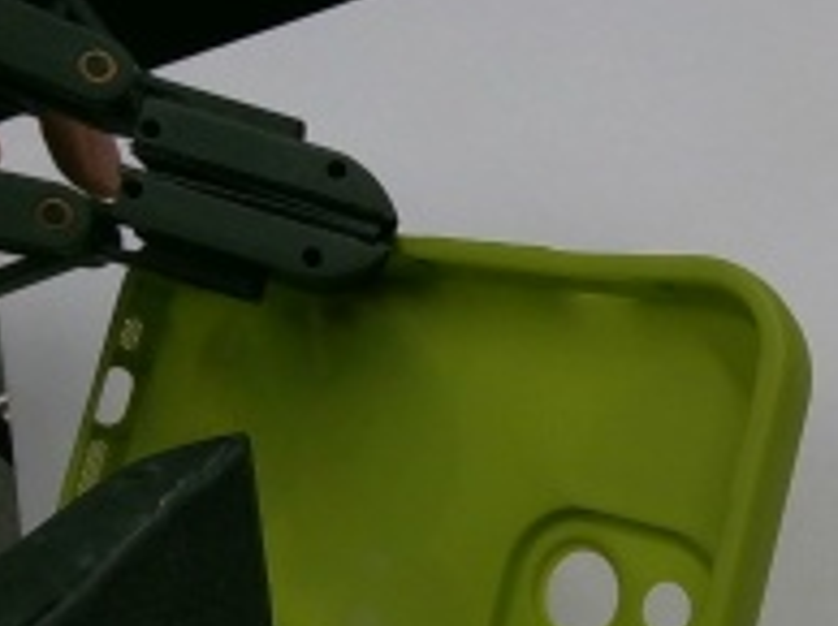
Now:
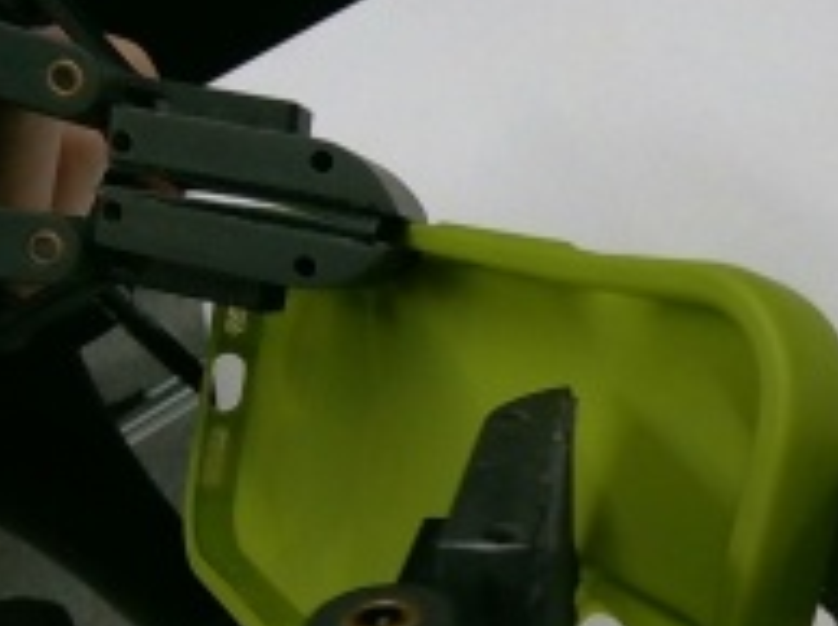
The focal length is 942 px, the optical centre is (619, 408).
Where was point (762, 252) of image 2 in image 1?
hidden
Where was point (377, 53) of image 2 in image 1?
hidden
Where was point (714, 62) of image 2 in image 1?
[566, 154]
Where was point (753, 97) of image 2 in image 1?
[602, 189]
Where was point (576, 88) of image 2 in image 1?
[428, 163]
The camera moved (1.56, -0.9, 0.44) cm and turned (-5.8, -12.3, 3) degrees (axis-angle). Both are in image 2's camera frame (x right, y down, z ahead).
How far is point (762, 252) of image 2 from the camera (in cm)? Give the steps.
Same point in image 1: hidden, so can't triangulate
Depth ≈ 29.2 cm
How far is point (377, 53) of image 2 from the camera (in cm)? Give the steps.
Same point in image 1: hidden, so can't triangulate
Depth ≈ 45.0 cm
